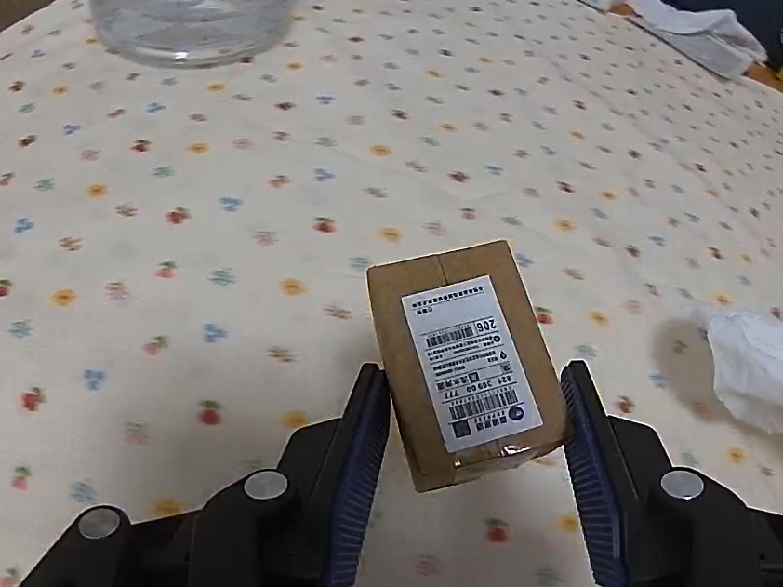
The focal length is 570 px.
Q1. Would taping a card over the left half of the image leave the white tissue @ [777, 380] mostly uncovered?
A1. yes

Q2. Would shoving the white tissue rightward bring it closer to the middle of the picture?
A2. no

